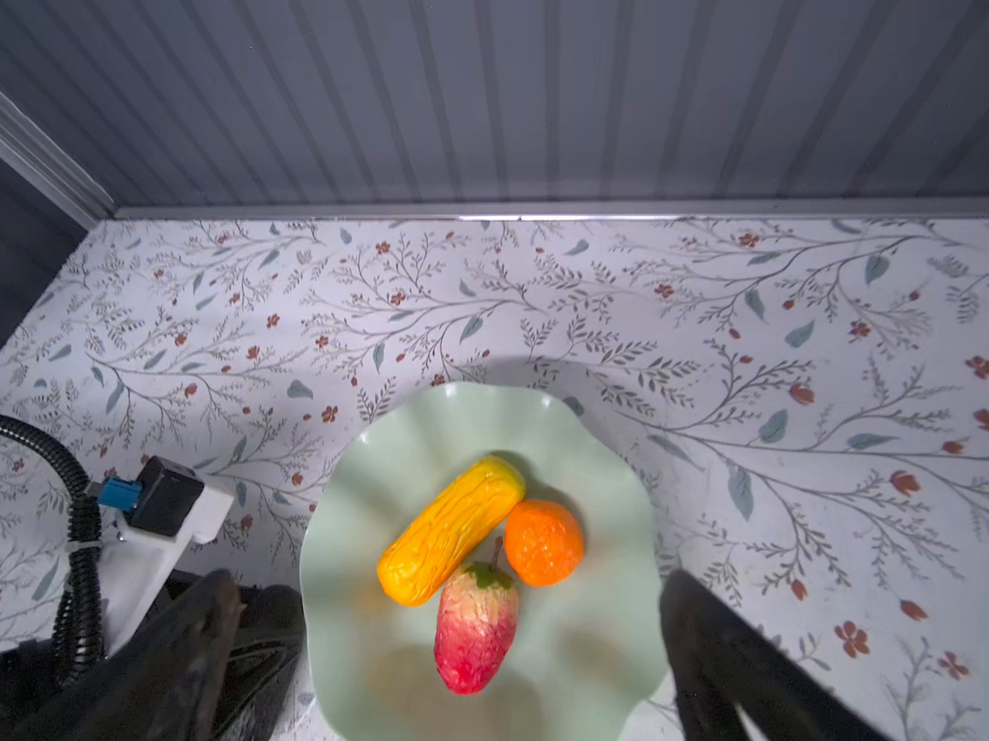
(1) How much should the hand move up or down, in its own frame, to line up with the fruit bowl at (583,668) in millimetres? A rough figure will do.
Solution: That's 173 millimetres down, gripper frame.
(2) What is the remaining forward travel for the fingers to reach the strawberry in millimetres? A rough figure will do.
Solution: About 101 millimetres.
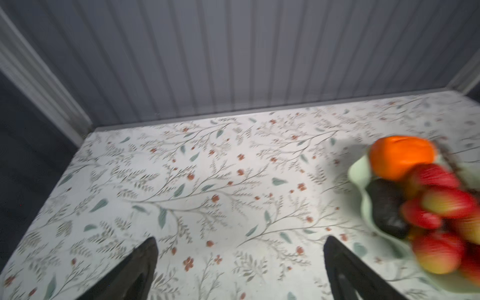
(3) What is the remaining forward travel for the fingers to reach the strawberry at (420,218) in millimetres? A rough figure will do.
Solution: About 94 millimetres.
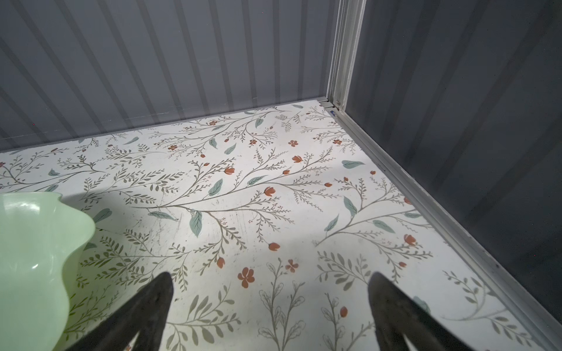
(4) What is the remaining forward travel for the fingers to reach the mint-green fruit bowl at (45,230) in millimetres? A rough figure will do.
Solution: About 89 millimetres.
